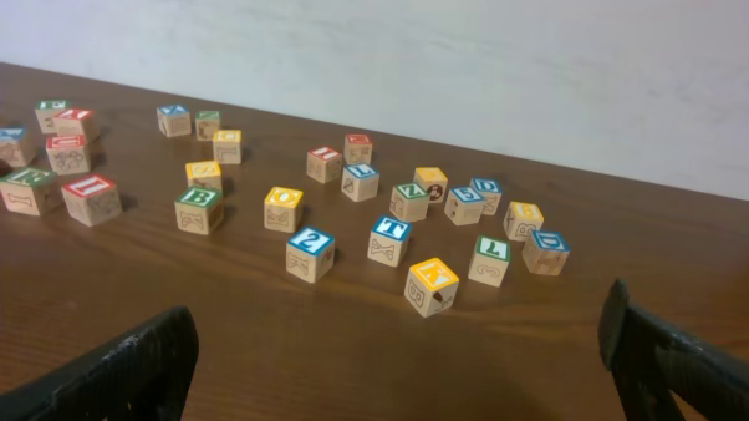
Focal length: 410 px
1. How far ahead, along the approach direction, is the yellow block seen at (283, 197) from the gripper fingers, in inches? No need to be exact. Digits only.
11
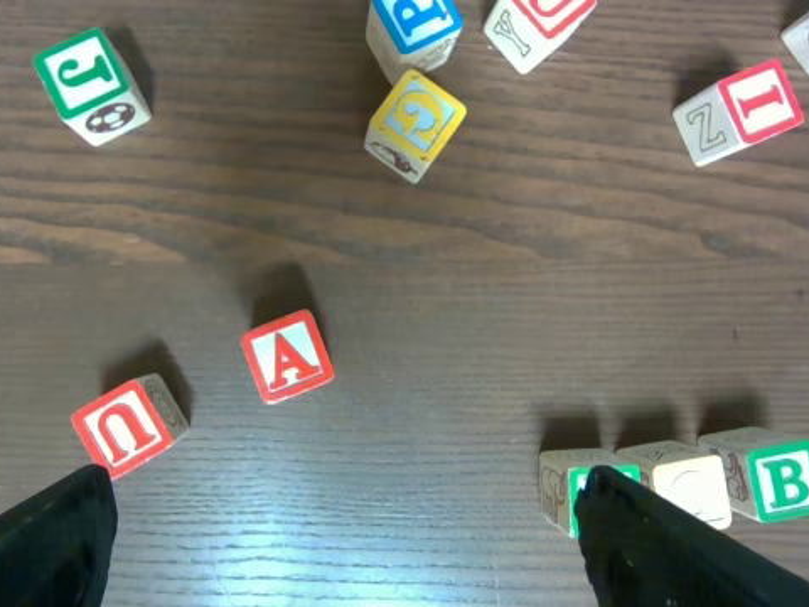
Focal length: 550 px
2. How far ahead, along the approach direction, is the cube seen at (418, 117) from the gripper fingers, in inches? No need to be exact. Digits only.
6
